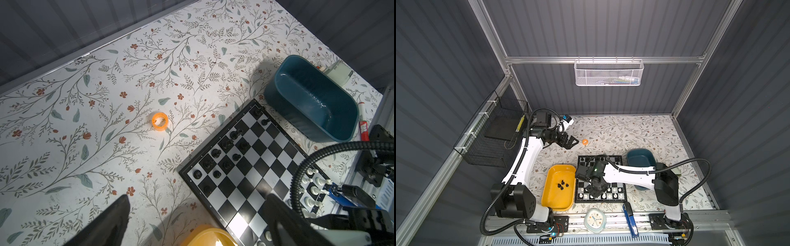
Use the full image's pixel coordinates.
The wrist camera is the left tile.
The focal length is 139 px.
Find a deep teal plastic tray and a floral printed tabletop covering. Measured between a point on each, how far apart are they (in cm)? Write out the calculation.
Deep teal plastic tray: at (315, 95), depth ≈ 44.9 cm
Floral printed tabletop covering: at (106, 85), depth ≈ 34.6 cm
Gap in the image plane ≈ 61.0 cm
Depth gap = 44.9 − 34.6 = 10.3 cm
Total distance = √(gap in the image plane² + depth gap²) = √(61.0² + 10.3²) = 61.9 cm
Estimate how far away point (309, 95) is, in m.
0.452
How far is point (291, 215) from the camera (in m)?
0.073
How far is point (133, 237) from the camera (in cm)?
26.5
